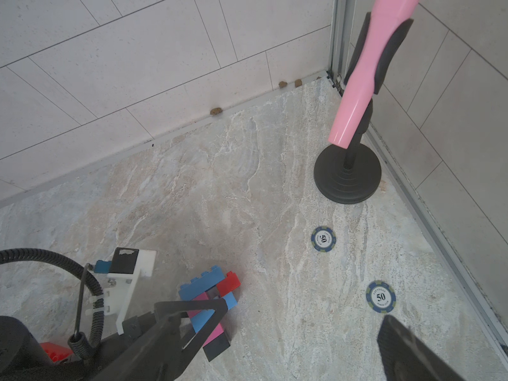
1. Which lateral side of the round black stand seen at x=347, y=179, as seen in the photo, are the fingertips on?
Left
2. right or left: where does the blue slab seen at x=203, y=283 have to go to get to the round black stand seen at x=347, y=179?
Right
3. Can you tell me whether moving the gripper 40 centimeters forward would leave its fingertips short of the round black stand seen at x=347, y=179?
No
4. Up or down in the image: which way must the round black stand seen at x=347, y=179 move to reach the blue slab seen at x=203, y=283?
Down
